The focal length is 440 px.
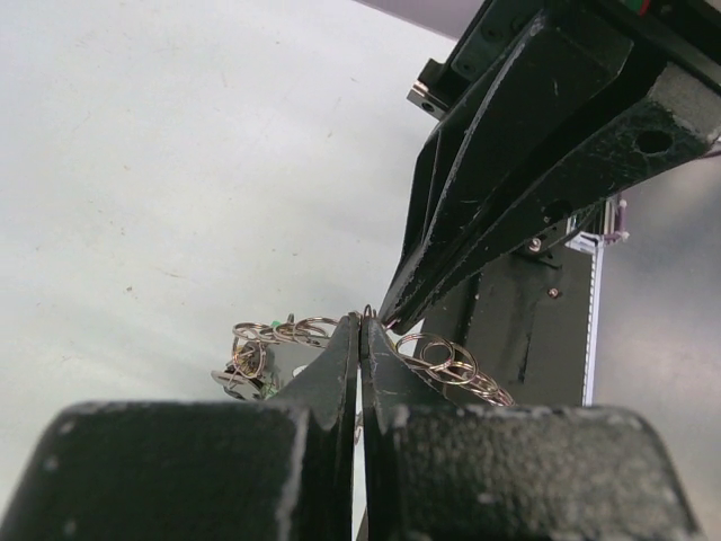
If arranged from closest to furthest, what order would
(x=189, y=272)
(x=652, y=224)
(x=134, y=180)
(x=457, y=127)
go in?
1. (x=457, y=127)
2. (x=189, y=272)
3. (x=134, y=180)
4. (x=652, y=224)

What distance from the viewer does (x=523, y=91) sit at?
11.0 centimetres

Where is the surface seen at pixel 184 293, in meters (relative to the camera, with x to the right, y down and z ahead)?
(-0.155, 0.017, 0.377)

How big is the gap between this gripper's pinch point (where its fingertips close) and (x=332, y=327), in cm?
23.9

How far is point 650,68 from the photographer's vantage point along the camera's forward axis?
0.323 ft

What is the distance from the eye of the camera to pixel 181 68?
1.654 feet

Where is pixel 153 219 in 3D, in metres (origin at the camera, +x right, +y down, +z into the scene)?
(-0.195, -0.051, 0.405)

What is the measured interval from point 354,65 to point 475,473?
1.976 feet

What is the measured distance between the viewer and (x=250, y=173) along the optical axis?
451 mm

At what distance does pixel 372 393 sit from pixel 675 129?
91mm

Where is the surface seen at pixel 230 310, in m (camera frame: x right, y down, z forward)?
(-0.115, 0.031, 0.378)

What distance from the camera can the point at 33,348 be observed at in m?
0.333

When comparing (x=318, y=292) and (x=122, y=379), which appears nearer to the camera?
(x=122, y=379)

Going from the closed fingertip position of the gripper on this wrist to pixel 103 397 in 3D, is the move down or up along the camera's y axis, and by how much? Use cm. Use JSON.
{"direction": "down", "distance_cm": 7.5}

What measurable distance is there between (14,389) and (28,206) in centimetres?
16.6

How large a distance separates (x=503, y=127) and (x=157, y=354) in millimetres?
323

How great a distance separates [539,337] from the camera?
1.392ft

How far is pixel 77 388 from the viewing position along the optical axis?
32.6cm

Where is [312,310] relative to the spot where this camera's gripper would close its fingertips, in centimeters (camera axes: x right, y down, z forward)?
(-4.4, 1.5, 24.3)

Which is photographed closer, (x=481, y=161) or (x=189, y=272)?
(x=481, y=161)

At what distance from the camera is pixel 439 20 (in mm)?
666

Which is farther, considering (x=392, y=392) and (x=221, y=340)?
(x=221, y=340)

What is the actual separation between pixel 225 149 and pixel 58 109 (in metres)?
0.171

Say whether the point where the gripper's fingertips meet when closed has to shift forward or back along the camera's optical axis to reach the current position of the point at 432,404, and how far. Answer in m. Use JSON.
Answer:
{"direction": "back", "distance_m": 0.074}

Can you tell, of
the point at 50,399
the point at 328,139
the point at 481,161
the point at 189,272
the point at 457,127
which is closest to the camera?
the point at 481,161

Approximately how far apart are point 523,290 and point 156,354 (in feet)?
1.132

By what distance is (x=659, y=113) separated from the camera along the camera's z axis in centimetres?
9.9
